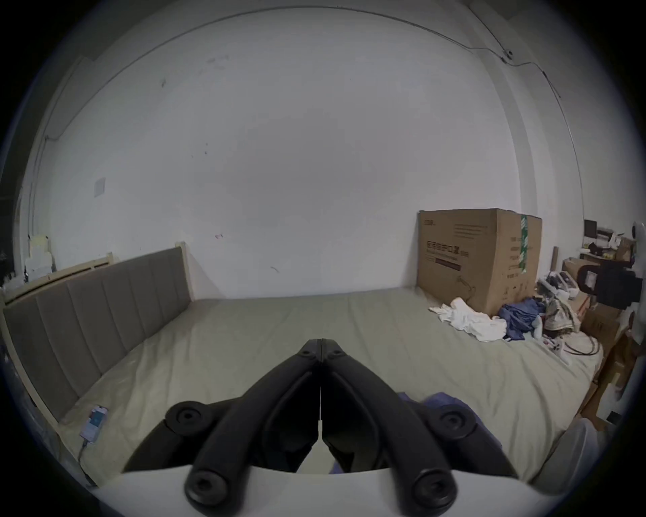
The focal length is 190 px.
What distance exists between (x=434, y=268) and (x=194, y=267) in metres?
1.490

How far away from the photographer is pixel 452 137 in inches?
41.04

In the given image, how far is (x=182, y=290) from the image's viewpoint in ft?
3.101

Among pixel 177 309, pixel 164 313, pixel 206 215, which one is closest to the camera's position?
pixel 164 313

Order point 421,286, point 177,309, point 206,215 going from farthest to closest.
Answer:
1. point 421,286
2. point 206,215
3. point 177,309

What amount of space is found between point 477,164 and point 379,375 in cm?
168.4

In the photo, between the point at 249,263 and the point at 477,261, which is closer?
the point at 477,261

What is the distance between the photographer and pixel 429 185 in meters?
1.104

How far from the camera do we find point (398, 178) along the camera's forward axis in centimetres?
108.0

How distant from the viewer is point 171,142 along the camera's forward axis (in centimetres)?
88.0

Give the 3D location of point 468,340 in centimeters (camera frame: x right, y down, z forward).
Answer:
(54.0, 30.2, 53.6)

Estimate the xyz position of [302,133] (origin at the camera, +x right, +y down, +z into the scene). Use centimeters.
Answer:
(-12.4, -75.0, 98.1)

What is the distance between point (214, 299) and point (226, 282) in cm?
13.8

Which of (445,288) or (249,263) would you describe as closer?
(445,288)

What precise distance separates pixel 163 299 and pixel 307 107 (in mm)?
1377

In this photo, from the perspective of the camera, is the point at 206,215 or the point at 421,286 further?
the point at 421,286

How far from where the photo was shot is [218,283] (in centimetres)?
109.6

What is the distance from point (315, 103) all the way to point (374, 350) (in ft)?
4.457

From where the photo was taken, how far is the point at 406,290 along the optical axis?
1.128 meters

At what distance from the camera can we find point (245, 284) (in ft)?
3.654

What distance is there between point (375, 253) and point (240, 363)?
0.948m

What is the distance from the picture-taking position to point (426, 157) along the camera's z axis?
41.85 inches

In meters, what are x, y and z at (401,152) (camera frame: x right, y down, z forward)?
(0.510, -0.693, 1.047)
